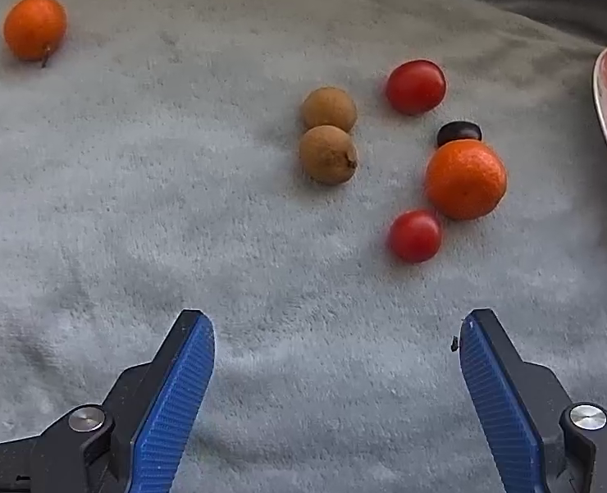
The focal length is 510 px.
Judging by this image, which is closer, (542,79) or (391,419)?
(391,419)

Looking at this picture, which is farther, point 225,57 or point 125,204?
point 225,57

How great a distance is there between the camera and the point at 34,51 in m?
0.233

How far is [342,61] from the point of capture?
11.03 inches

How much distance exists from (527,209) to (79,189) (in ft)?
0.789

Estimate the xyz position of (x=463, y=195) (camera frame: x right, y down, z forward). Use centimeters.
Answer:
(7.8, -2.4, 23.8)

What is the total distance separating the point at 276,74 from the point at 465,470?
0.742 ft

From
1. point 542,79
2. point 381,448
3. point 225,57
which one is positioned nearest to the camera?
point 381,448

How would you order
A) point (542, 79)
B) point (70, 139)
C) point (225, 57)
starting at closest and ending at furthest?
1. point (70, 139)
2. point (225, 57)
3. point (542, 79)

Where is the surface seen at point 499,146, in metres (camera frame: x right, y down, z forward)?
(0.117, -0.058, 0.282)

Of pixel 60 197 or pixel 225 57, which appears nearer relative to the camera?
pixel 60 197

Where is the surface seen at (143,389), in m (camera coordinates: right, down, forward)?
(-0.031, 0.029, 0.094)

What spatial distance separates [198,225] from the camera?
0.760ft

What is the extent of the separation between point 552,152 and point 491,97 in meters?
0.053

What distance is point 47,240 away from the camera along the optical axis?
213 millimetres

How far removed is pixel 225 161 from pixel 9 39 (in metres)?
0.141

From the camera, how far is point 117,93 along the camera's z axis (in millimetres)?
246

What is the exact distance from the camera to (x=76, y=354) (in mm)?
198

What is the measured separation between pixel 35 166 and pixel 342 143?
15.4cm

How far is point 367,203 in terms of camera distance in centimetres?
25.3

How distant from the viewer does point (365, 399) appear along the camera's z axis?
0.216 metres

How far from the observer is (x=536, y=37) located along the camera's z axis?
1.054 ft

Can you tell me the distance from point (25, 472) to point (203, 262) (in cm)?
15.8
